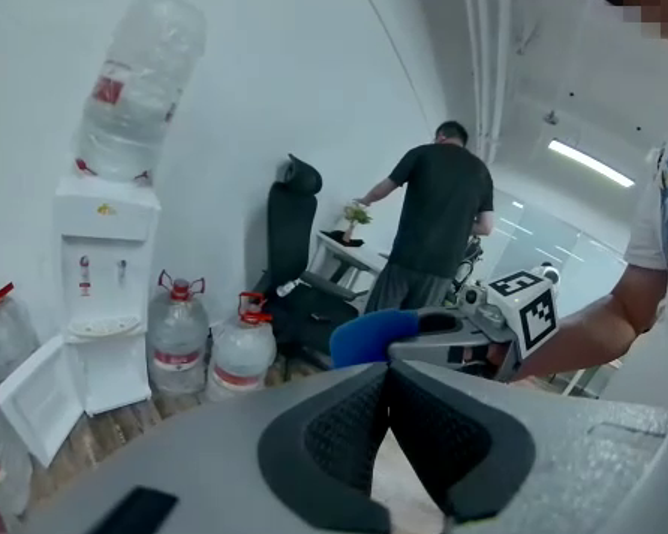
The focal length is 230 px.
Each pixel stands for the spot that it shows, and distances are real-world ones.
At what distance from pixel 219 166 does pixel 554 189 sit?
490.7cm

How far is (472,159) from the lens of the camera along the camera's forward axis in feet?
3.01

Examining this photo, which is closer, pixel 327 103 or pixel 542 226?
pixel 327 103

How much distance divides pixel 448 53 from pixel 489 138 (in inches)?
70.34

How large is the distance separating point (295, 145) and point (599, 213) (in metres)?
4.92

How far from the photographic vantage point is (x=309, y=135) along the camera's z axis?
1.21 meters

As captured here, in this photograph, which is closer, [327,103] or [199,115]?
[199,115]

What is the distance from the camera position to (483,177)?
92.3 centimetres

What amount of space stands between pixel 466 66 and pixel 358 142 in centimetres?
196.9

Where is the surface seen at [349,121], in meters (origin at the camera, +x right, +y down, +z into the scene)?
(0.070, -0.990, 1.369)

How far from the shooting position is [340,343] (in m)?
0.21

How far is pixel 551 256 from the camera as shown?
281.9 cm

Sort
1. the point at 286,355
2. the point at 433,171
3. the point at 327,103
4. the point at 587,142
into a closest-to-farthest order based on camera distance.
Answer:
the point at 433,171, the point at 327,103, the point at 286,355, the point at 587,142

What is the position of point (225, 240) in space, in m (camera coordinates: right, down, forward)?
(-0.571, -0.132, 1.174)

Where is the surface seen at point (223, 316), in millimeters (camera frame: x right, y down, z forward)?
(-682, 306, 1388)

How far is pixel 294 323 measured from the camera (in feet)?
3.55

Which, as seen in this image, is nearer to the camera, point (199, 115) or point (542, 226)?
point (199, 115)

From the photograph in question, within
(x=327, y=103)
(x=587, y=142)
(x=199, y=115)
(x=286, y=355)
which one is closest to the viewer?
(x=199, y=115)

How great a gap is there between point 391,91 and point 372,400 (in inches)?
80.48

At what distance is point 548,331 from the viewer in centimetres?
18.2

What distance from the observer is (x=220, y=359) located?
931mm

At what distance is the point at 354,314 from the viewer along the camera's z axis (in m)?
1.42

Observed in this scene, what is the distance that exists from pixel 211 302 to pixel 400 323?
1318 millimetres
